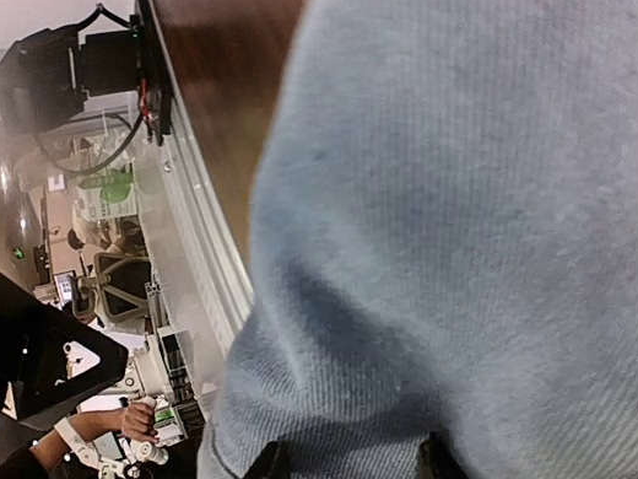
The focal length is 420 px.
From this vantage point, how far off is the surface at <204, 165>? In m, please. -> I'd say 0.255 metres.
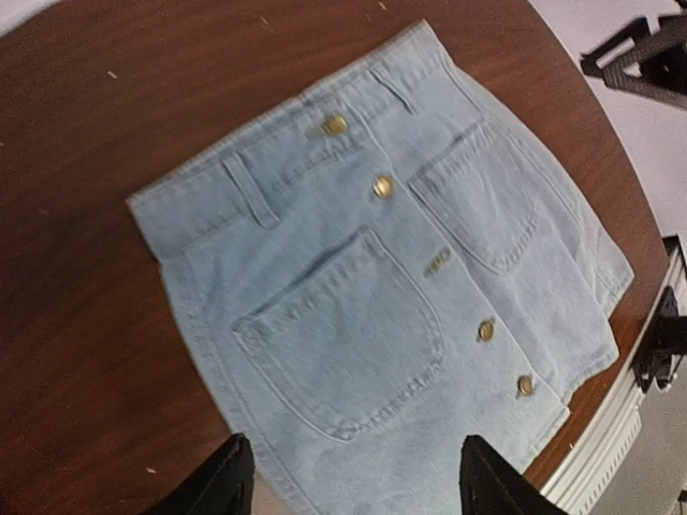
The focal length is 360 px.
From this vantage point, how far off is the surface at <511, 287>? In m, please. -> I'd say 0.314 metres.
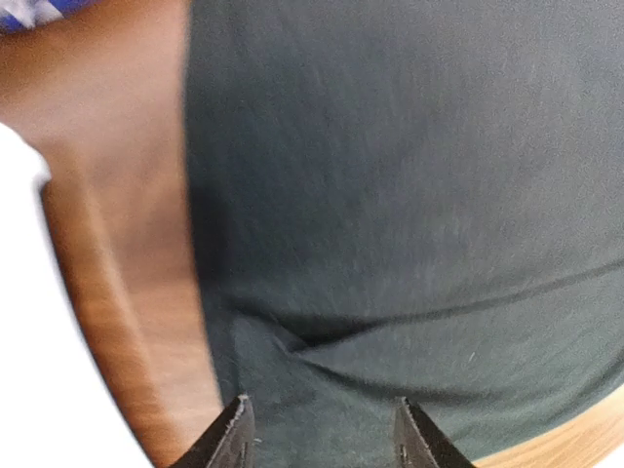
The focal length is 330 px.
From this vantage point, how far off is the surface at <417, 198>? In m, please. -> I'd say 0.160 metres.
